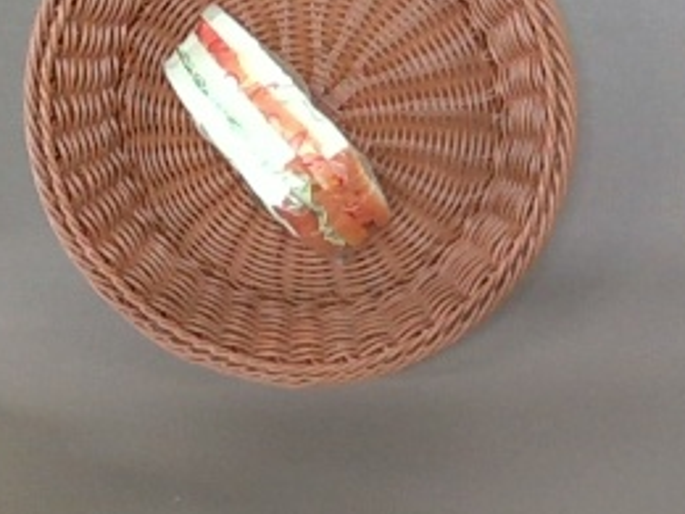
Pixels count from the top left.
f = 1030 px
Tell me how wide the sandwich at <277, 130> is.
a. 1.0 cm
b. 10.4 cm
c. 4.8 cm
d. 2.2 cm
c

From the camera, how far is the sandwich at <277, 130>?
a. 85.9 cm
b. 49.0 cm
b

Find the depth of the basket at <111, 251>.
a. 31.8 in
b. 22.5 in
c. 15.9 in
b

